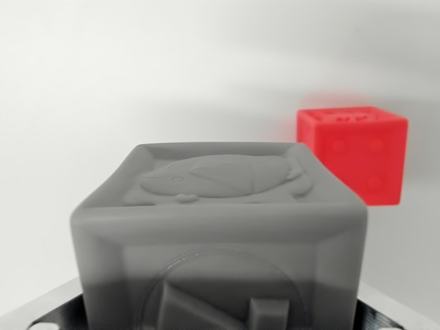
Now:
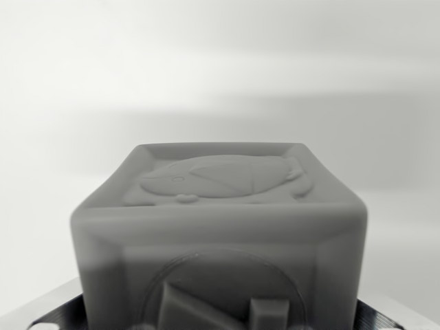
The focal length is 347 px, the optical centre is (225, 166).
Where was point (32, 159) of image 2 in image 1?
out of view
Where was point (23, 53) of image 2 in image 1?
out of view
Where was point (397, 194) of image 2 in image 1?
[88, 184]
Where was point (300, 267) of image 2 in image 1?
moved
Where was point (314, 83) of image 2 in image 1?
[7, 88]
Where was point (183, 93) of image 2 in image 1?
out of view
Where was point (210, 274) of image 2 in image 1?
moved
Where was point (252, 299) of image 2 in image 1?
moved
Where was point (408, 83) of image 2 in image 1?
[82, 96]
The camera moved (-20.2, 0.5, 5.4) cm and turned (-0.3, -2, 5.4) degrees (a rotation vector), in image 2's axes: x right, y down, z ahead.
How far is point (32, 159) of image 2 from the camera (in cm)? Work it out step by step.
Match in image 1: out of view, so can't triangulate
Estimated depth ≈ 21.4 cm
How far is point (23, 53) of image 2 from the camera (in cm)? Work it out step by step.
Match in image 1: out of view, so can't triangulate
Estimated depth ≈ 19.7 cm
